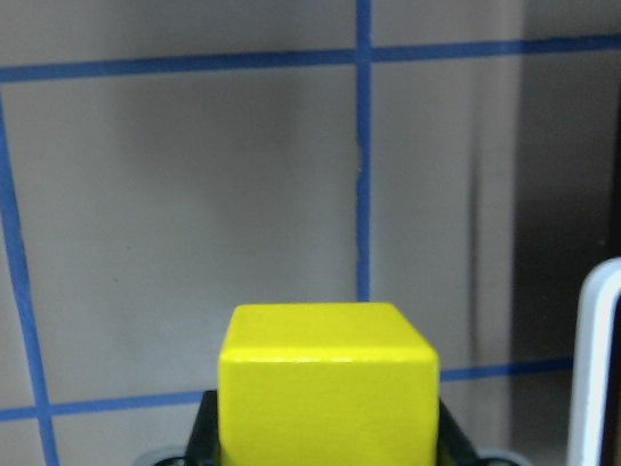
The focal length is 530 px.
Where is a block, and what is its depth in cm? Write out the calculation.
Pixel: (329, 384)
Opposite edges: (219, 412), (437, 412)
Span in pixels = 437 - 219 = 218 px
Actual span: about 5.0 cm
Depth = focal length * actual span / span in pixels = 530 * 5.0 / 218 = 12.2 cm
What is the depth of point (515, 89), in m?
0.375
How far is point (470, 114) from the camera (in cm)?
37.6
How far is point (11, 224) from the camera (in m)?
0.367
